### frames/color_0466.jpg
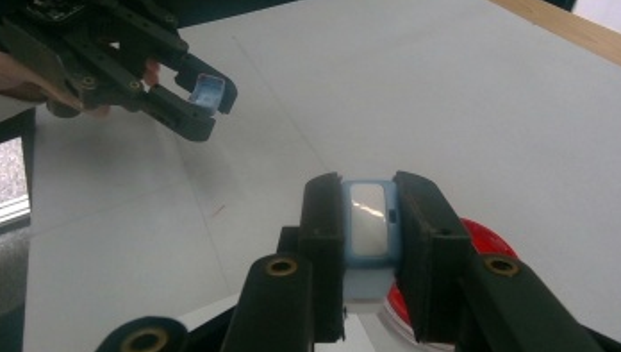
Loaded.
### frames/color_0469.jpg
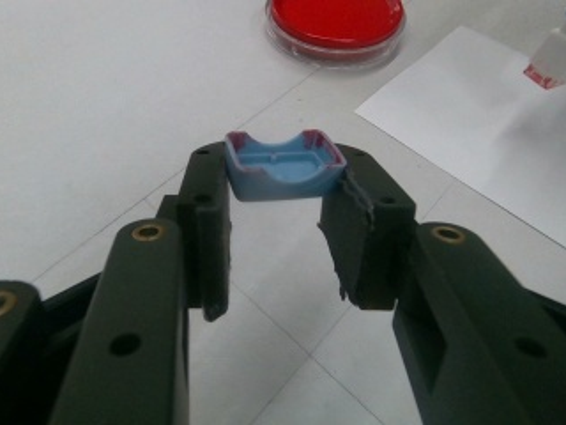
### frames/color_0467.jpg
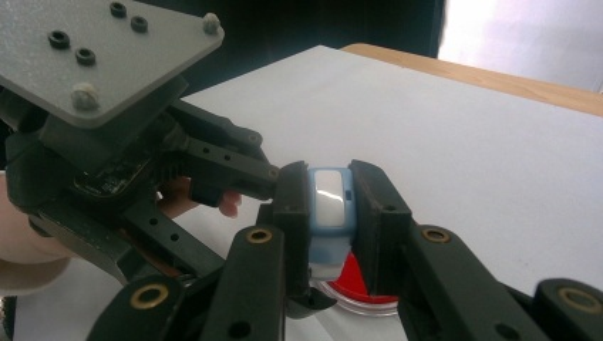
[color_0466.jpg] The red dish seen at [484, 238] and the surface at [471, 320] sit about 6.3 inches from each other.
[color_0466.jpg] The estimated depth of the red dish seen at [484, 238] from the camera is 8.4 inches.
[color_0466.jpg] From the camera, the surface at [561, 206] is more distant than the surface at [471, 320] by 6.8 inches.
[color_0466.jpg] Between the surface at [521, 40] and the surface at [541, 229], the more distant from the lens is the surface at [521, 40].
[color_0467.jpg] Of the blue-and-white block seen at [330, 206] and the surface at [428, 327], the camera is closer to the surface at [428, 327].
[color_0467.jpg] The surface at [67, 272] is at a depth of 9.5 inches.
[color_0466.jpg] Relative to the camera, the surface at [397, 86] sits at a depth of 13.7 inches.
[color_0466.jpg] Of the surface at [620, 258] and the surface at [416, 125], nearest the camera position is the surface at [620, 258].
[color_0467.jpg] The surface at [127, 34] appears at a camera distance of 3.7 inches.
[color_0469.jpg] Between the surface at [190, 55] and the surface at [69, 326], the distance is 7.3 inches.
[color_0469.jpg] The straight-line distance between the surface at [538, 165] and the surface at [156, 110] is 7.3 inches.
